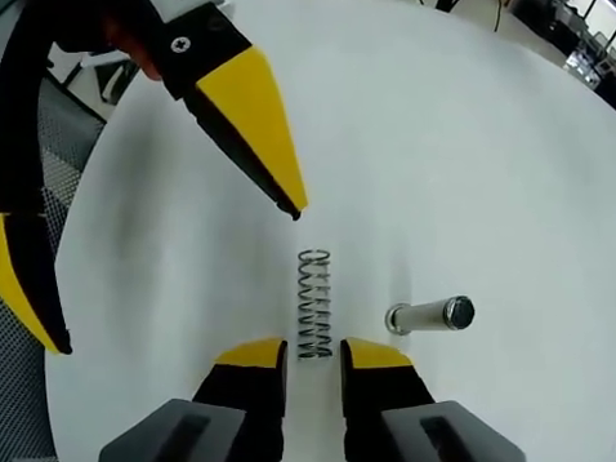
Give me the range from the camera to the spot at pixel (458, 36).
9.9in, roughly.
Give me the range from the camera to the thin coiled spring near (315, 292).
5.3in, roughly.
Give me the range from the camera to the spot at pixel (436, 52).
8.9in, roughly.
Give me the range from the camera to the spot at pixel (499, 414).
4.3in, roughly.
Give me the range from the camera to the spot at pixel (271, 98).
2.7in, roughly.
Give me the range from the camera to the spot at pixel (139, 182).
6.0in, roughly.
